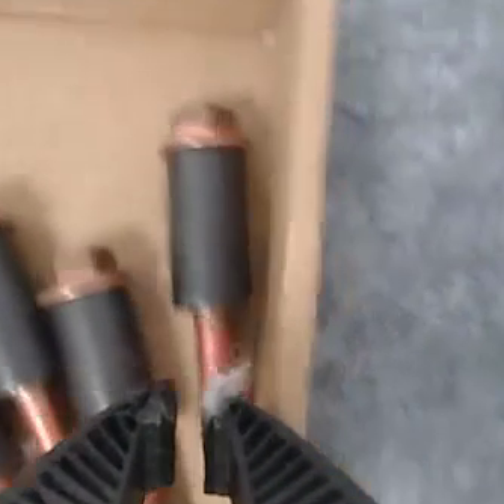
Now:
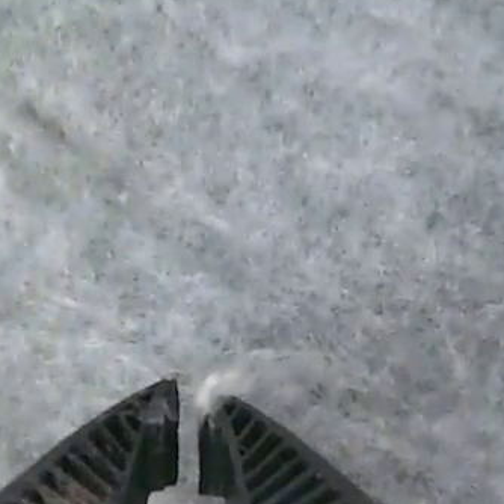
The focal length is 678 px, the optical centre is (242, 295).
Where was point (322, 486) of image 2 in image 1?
on the gripper
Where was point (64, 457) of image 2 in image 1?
on the gripper
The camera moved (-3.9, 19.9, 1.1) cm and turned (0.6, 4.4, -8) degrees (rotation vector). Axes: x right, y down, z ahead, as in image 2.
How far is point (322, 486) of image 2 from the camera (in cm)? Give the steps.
In image 1: it moves with the camera, so can't triangulate
Estimated depth ≈ 10.5 cm
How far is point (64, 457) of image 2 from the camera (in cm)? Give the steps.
In image 1: it moves with the camera, so can't triangulate
Estimated depth ≈ 10.9 cm
